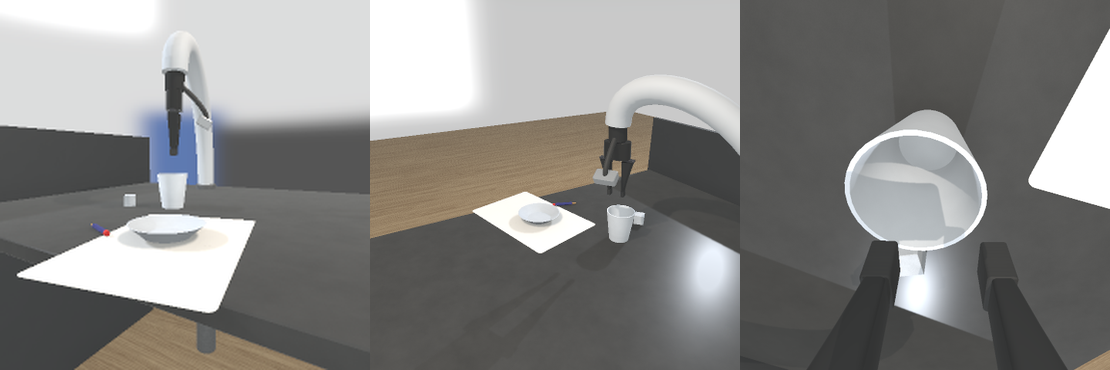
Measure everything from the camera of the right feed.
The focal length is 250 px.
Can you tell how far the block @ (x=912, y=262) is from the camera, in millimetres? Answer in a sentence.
The range from the camera to the block @ (x=912, y=262) is 270 millimetres.
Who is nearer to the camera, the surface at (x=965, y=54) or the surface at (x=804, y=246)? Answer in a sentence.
Between the surface at (x=965, y=54) and the surface at (x=804, y=246), the lens is nearest to the surface at (x=965, y=54).
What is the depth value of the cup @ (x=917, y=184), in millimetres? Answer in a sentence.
The distance between the lens and the cup @ (x=917, y=184) is 224 millimetres.
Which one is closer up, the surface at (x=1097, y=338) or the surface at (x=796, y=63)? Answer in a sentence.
Checking the surface at (x=1097, y=338) against the surface at (x=796, y=63), the one with less depth is the surface at (x=796, y=63).
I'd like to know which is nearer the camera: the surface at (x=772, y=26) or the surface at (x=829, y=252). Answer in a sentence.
Of the surface at (x=829, y=252) and the surface at (x=772, y=26), the one nearer the lens is the surface at (x=772, y=26).
